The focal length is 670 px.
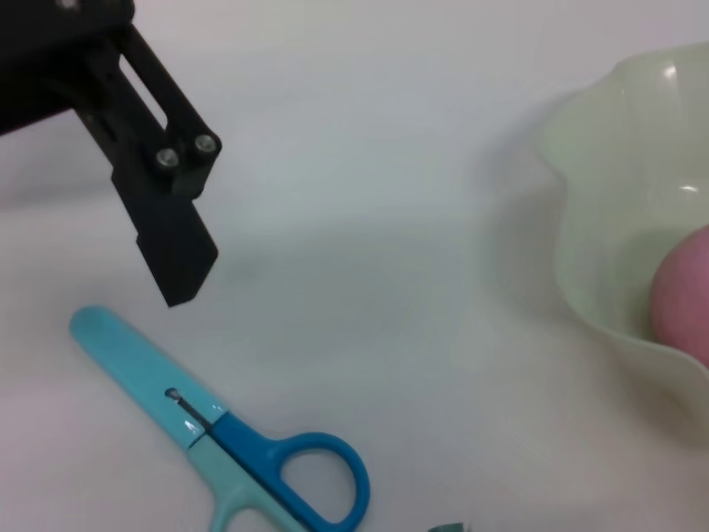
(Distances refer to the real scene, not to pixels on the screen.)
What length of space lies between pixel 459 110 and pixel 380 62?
0.05 meters

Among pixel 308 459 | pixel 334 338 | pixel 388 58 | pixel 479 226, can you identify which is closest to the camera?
pixel 308 459

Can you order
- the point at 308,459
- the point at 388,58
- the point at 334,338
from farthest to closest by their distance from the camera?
the point at 388,58, the point at 334,338, the point at 308,459

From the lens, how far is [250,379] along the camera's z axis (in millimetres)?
231

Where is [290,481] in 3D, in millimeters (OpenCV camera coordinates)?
(-22, 66, 209)

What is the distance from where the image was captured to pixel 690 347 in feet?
0.72

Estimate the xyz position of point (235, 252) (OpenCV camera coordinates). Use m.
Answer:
(-0.050, -0.006, 0.265)

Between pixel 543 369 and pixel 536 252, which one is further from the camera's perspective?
pixel 536 252

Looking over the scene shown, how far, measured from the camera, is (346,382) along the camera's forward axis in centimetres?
23.3

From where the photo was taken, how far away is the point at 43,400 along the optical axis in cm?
22.0

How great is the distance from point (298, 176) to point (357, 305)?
0.238 feet

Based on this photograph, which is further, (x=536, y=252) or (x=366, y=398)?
(x=536, y=252)

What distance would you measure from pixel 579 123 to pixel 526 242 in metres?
0.05

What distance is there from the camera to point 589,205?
255mm

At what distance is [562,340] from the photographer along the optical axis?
0.25 meters

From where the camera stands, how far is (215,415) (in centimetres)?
21.4

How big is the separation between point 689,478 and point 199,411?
0.16 metres

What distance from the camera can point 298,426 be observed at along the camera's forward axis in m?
0.22

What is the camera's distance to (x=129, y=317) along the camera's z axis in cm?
24.2

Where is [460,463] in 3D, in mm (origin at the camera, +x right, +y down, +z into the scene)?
(32, 63, 218)

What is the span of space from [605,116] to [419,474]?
15.4 centimetres
